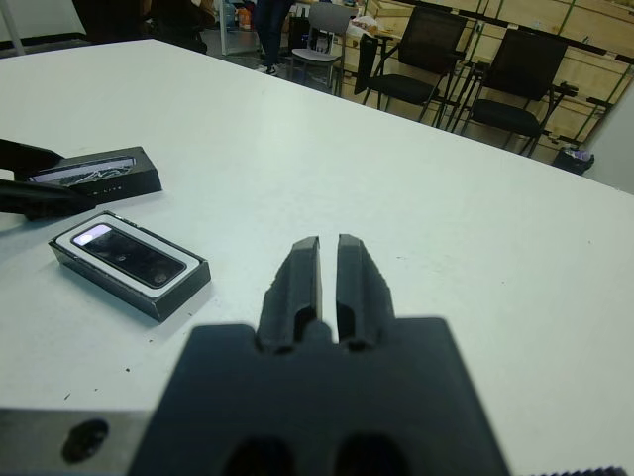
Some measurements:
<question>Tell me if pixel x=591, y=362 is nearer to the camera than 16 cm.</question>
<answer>No</answer>
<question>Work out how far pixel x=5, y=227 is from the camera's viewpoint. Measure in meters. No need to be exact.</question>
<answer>0.24 m</answer>
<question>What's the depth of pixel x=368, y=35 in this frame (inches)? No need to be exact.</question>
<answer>82 in</answer>
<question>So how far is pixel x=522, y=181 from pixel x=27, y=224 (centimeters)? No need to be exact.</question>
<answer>62 cm</answer>
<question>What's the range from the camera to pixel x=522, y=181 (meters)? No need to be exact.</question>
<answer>0.46 m</answer>
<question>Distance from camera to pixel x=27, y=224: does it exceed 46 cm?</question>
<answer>No</answer>
